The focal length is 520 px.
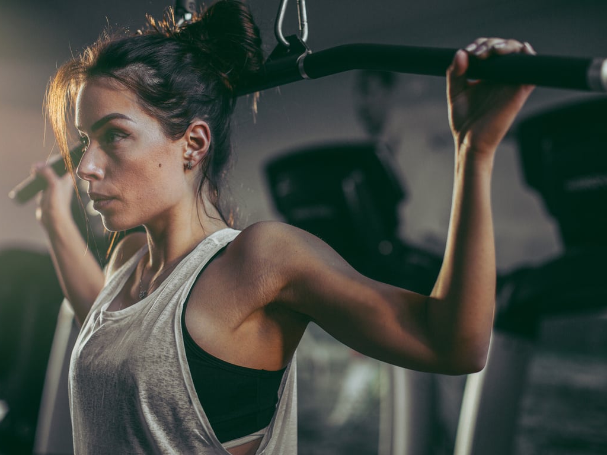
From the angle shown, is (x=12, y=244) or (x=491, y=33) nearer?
(x=12, y=244)

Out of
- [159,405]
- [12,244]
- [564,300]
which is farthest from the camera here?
[12,244]

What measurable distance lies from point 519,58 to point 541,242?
2.95 meters

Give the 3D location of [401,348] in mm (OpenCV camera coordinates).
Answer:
(94, 115, 500)

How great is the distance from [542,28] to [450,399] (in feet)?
5.25

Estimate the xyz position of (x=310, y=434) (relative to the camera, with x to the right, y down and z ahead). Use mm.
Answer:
(36, 1117, 2815)

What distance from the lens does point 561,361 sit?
11.9 feet

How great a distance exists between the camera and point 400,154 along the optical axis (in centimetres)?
326

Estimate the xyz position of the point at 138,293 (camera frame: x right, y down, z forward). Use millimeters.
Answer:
(-235, 94, 740)

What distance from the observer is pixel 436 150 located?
10.2 ft

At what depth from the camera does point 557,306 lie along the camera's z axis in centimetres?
120

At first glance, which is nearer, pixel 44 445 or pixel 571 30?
pixel 44 445

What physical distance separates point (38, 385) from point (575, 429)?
97.9 inches

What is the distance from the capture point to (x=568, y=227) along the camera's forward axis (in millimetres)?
1187

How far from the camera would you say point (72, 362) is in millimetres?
687

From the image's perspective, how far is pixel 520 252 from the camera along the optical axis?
122 inches

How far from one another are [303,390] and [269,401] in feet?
9.39

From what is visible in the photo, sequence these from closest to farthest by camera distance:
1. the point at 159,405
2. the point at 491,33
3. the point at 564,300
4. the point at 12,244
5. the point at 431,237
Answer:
the point at 159,405 < the point at 564,300 < the point at 12,244 < the point at 491,33 < the point at 431,237

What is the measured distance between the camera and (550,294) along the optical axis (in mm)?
1201

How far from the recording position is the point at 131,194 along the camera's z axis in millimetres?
630

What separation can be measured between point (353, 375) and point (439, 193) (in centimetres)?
127

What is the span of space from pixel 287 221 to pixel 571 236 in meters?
0.70
